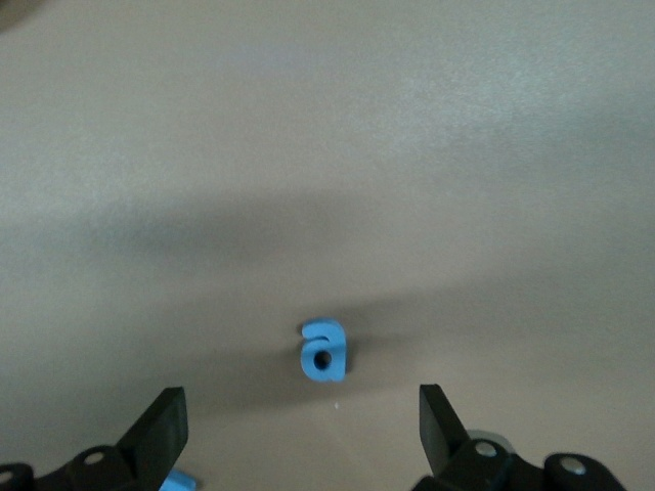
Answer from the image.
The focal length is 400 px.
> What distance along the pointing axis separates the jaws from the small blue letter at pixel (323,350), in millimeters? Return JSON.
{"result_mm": 45}
